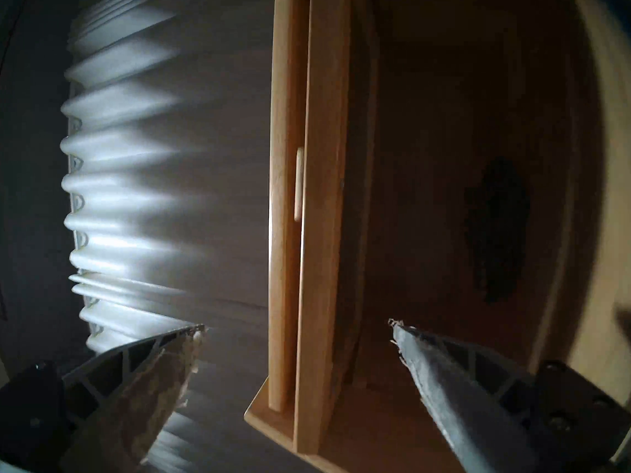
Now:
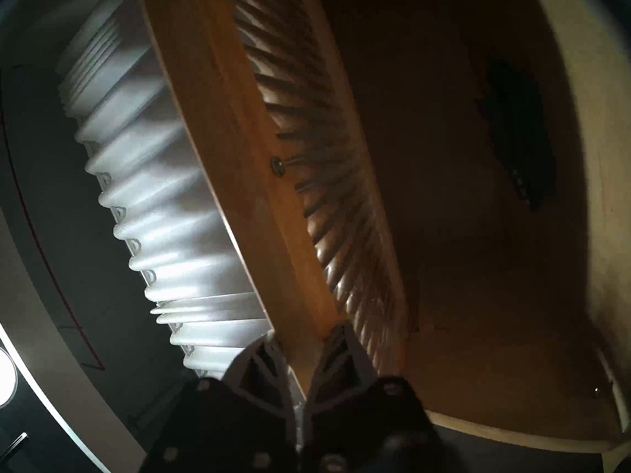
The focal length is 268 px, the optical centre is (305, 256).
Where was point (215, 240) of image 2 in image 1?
[166, 226]
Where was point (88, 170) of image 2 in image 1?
[63, 109]
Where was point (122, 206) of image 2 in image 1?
[80, 158]
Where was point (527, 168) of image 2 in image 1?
[493, 266]
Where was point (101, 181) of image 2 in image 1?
[70, 125]
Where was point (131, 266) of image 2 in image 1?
[66, 222]
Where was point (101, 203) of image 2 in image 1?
[62, 147]
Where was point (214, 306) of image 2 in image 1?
[137, 292]
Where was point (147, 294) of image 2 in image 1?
[71, 258]
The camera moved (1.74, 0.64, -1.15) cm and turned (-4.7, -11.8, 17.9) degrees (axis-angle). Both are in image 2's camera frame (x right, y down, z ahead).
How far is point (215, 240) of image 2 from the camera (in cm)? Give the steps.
Match in image 1: (166, 226)
Lens distortion: small
Without the rotation = (166, 226) rotated by (4.7, 11.8, -17.9) degrees = (223, 240)
Disparity in x = 223 - 215 = 8 px, too small to triangulate
Estimated depth ≈ 138.3 cm
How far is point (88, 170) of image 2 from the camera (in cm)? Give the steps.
Match in image 1: (63, 109)
Lens distortion: too large to triangulate
Estimated depth ≈ 152.9 cm
